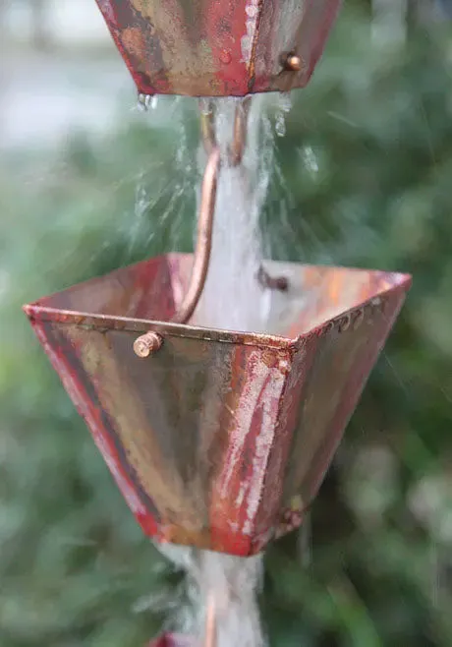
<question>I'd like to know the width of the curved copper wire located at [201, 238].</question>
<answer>0.4 centimetres</answer>
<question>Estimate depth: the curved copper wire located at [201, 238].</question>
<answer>31.5 centimetres</answer>
